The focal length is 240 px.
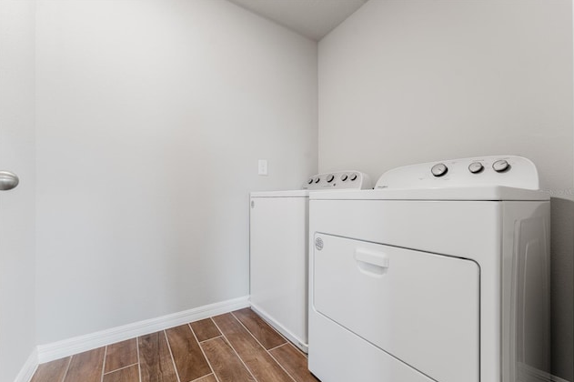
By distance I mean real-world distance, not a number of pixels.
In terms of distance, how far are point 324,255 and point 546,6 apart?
1.32 meters

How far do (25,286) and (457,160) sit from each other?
1.98 metres

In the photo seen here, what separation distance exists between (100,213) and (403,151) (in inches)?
67.4

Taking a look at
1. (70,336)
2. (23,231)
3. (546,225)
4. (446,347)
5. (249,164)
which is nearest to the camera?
(446,347)

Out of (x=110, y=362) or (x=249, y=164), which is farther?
(x=249, y=164)

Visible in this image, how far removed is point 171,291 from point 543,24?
7.09 feet

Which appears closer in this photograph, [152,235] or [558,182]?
[558,182]

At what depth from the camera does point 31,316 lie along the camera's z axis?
108 cm

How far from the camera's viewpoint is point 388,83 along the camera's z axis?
154 centimetres

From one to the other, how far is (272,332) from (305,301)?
0.36 meters

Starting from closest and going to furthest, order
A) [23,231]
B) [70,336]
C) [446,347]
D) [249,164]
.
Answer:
[446,347] → [23,231] → [70,336] → [249,164]

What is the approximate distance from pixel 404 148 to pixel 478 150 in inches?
14.9

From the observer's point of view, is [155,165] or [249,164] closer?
[155,165]

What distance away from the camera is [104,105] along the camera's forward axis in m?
1.28

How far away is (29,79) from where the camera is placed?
107cm

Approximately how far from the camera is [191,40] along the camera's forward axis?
5.02ft

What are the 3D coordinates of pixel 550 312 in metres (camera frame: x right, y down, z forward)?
(1.00, 0.46, 0.92)

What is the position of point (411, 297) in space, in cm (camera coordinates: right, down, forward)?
(37, 31, 71)

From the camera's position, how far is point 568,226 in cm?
91

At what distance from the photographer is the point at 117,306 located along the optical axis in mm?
1294

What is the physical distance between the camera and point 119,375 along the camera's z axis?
105 centimetres

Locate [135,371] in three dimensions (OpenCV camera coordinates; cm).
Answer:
(-67, 80, 107)

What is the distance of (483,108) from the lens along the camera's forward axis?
1136mm
